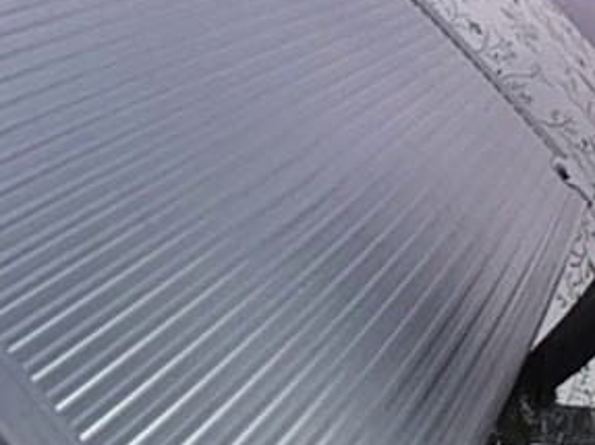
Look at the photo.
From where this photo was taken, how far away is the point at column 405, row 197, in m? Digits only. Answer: 0.155
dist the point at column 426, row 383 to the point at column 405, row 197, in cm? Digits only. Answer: 4.5
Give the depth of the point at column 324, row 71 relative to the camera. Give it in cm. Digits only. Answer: 16.5
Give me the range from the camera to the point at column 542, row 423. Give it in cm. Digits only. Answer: 16.0
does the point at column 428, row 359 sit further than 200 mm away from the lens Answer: no
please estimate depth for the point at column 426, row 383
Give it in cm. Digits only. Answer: 12.5
